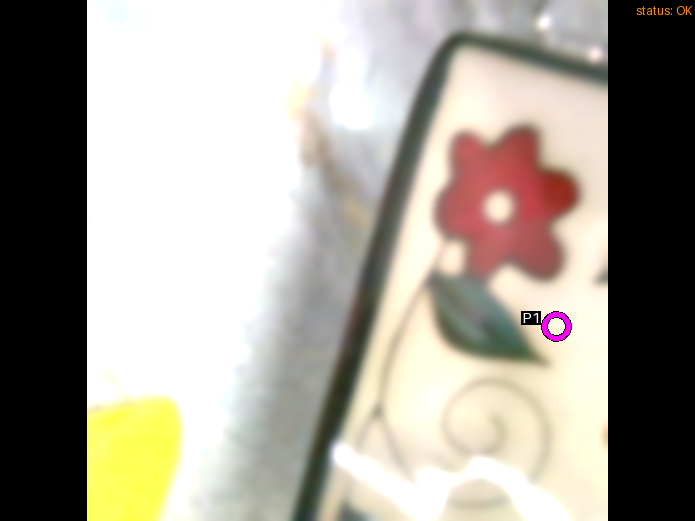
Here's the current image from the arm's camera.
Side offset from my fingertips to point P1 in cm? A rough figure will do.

4 cm right

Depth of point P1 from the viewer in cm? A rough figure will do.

11 cm

